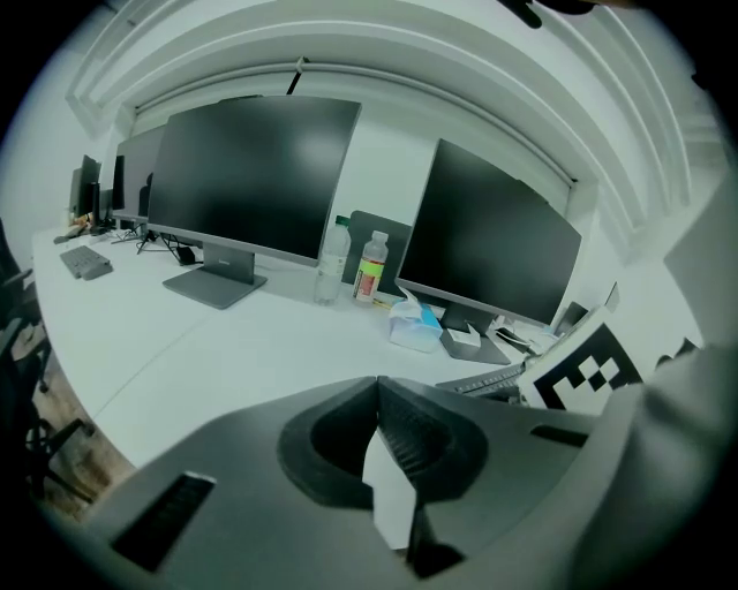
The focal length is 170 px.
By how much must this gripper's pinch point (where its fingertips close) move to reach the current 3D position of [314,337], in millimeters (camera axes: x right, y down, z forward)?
(-114, 28, 195)

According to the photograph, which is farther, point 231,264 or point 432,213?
point 231,264

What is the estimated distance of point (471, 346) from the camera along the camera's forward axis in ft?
1.35

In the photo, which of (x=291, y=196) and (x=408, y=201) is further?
(x=408, y=201)

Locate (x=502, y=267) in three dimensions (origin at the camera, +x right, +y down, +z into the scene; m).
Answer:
(0.300, -0.058, 0.345)

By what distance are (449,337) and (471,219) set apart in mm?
290

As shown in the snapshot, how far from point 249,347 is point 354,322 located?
0.22 m

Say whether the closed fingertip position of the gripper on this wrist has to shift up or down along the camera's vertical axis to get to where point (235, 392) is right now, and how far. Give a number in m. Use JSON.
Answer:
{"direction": "down", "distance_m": 0.066}

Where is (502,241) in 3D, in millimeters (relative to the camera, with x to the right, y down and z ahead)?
(290, -115, 326)

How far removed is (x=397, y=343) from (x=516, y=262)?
1.117 feet

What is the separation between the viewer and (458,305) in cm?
44.8

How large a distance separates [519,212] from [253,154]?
1.860ft

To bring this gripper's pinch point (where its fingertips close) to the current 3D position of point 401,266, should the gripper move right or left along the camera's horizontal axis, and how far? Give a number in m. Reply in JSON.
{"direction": "right", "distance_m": 0.052}

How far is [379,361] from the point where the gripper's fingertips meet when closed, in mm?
198

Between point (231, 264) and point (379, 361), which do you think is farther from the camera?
point (231, 264)

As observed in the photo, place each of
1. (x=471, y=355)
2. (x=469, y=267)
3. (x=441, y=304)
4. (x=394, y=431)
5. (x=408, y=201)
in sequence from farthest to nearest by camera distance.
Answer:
(x=408, y=201) → (x=441, y=304) → (x=471, y=355) → (x=469, y=267) → (x=394, y=431)

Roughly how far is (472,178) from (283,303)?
0.49m

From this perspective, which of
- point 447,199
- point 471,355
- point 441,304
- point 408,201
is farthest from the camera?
point 408,201

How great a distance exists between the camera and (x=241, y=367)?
0.636 feet

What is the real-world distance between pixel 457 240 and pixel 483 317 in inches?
10.92

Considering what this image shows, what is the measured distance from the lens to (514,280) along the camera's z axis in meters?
0.35

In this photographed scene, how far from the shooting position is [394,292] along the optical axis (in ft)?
1.88

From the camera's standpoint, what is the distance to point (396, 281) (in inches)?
13.82

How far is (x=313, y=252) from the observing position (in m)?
0.30

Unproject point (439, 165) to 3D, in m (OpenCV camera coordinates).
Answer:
(0.132, -0.249, 0.281)

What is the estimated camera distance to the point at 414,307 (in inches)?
14.37

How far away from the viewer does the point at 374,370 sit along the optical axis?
0.27 meters
